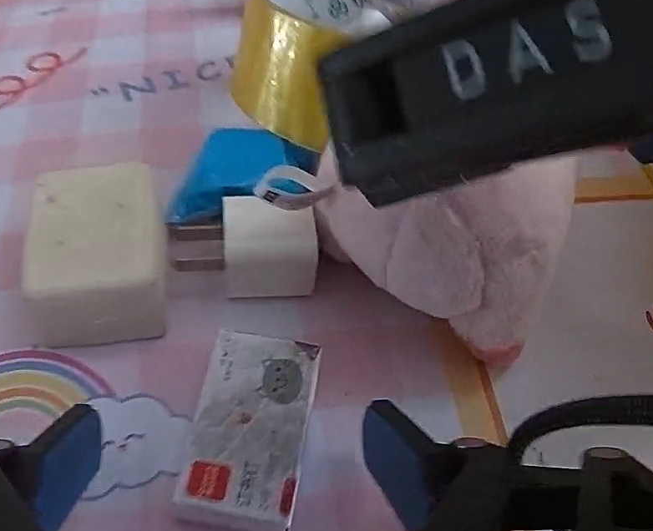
The 3D distance between pixel (x=355, y=174) and pixel (x=523, y=376) comes to 0.138m.
The estimated depth of pixel (x=469, y=78) from the camera is 0.071m.
The distance from pixel (x=578, y=231) to pixel (x=469, y=78) is 0.190m.
distance from pixel (x=230, y=446) to pixel (x=164, y=383) is roughly 0.036m
From where the picture was taken, pixel (x=578, y=231) is about 0.240m away.
Judging by eye, pixel (x=355, y=174) is 0.082m from the camera.
